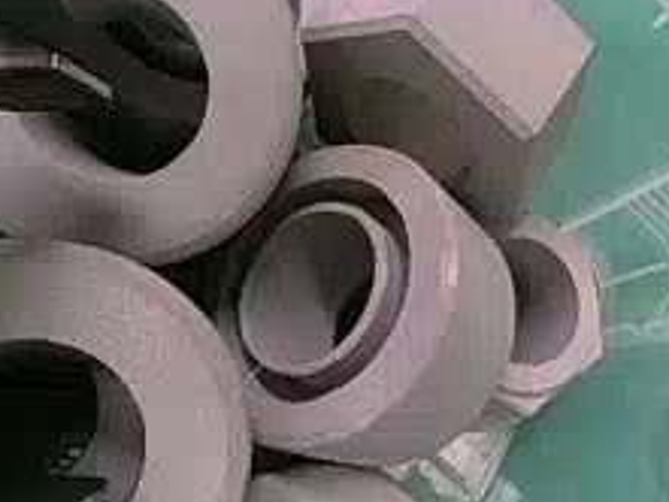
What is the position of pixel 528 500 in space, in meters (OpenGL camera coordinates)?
(0.075, -0.096, -0.240)

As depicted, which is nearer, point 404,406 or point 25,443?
point 404,406

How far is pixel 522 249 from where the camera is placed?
25.2 centimetres

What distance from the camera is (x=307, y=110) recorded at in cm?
25.3

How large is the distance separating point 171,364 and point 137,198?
0.201 ft

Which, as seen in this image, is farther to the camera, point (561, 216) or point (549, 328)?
point (561, 216)

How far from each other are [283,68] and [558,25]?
8.5 centimetres

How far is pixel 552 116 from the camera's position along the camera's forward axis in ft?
0.64

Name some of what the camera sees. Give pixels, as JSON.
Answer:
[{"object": "thick ring", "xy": [258, 92]}, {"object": "neighboring ring", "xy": [198, 409]}]

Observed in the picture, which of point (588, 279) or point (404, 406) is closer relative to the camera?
point (404, 406)

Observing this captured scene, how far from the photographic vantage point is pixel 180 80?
8.98 inches

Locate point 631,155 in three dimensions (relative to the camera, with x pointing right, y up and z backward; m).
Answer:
(0.112, 0.036, -0.239)

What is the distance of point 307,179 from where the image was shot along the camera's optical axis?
21.6 centimetres

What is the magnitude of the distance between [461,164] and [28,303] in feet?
0.43

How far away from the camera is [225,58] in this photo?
19.2cm

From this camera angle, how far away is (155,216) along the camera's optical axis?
0.20m

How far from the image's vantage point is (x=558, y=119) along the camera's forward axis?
0.671 ft

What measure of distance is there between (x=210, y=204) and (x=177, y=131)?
40 millimetres
